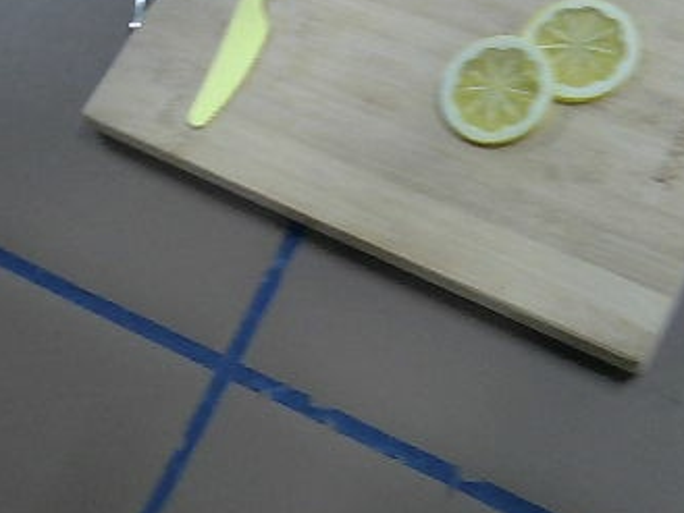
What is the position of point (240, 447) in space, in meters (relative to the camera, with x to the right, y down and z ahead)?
(-0.050, 0.094, 0.468)

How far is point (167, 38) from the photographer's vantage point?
1.799 ft

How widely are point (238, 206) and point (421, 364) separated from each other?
13.4cm

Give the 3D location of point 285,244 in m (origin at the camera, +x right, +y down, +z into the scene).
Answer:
(-0.030, -0.007, 0.503)

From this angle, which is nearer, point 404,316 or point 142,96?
point 404,316

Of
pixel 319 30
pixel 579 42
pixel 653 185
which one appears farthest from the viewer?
pixel 319 30

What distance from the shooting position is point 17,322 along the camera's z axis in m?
0.518

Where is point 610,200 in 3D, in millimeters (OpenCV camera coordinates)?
(127, -27, 462)

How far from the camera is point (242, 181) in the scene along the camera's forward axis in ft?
1.658

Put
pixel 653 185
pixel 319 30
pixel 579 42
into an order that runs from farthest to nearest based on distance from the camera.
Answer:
1. pixel 319 30
2. pixel 579 42
3. pixel 653 185

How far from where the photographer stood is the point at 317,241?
501 mm

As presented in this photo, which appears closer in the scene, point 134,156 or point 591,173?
point 591,173

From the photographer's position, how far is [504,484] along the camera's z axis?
438 millimetres

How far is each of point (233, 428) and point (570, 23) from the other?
0.875ft

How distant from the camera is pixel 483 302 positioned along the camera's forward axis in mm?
463

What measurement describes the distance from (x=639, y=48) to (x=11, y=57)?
367 mm

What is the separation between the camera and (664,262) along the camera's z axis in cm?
44.6

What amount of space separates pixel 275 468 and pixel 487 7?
26.3 centimetres

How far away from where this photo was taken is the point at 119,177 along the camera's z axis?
0.539m

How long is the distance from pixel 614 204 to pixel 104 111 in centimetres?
28.0

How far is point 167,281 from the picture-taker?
1.671ft

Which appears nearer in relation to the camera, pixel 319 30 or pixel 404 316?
pixel 404 316

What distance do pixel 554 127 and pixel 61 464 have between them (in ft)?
0.984
